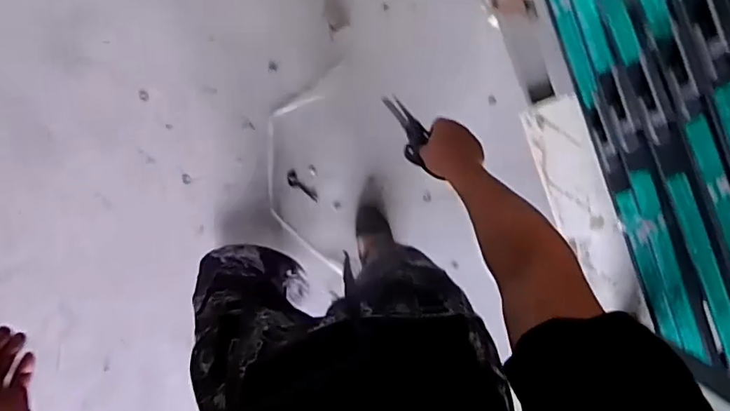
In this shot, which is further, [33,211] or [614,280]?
[33,211]

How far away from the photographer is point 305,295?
1376 mm

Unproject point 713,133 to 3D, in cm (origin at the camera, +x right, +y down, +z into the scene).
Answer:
(66.3, -13.7, 102.1)

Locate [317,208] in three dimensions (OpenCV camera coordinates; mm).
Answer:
(-134, 9, 1498)

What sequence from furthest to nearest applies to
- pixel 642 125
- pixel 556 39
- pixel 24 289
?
1. pixel 24 289
2. pixel 556 39
3. pixel 642 125

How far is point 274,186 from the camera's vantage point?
1480 mm

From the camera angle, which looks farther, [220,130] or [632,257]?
[220,130]

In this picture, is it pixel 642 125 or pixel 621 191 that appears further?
pixel 621 191

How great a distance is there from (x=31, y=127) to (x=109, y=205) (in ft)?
0.983

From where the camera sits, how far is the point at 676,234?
117.4cm

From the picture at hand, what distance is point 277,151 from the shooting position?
1.483m

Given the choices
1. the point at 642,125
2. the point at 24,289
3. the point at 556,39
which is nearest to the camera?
the point at 642,125

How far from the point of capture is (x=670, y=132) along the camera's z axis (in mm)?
1078

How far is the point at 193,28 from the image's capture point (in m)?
1.472

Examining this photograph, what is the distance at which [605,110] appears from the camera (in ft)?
3.810

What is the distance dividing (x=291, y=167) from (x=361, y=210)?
22.8 cm

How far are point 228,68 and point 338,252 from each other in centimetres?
60.8

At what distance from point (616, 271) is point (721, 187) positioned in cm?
33.5

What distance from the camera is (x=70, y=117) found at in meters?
1.466

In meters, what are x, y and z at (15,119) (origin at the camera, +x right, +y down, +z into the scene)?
(-0.952, -0.234, 1.463)

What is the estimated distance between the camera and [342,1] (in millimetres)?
1521

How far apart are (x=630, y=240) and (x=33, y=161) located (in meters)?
1.560

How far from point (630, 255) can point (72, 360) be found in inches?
58.66
